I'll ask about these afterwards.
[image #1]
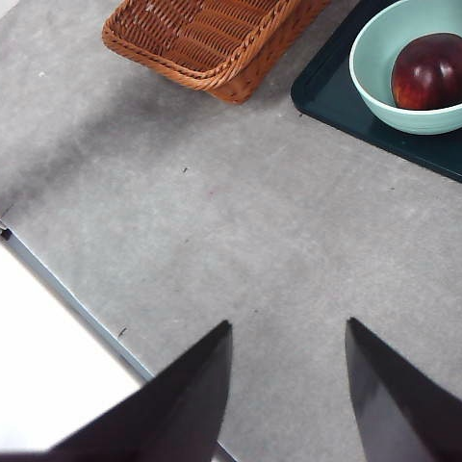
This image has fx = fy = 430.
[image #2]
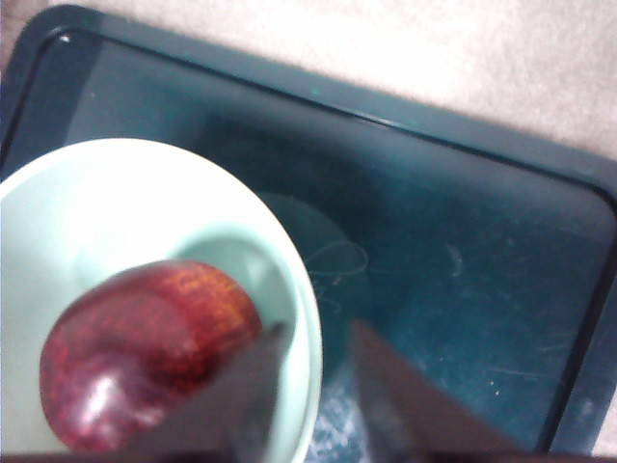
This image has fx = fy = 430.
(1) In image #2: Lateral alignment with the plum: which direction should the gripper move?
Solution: Left.
